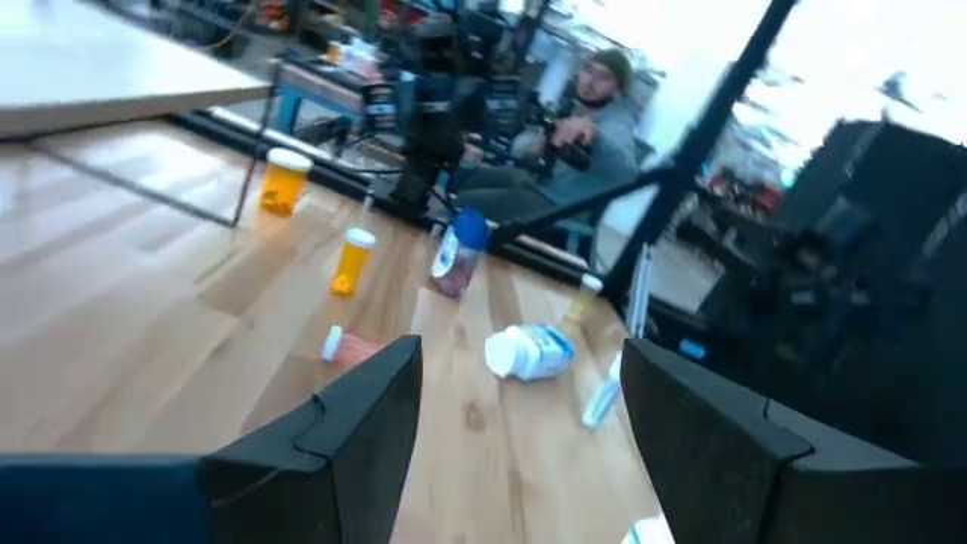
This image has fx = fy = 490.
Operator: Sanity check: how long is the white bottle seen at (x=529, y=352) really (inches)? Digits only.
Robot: 3.5
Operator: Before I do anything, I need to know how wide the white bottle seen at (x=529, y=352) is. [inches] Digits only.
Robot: 2.1
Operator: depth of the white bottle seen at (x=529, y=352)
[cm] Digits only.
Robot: 46.3
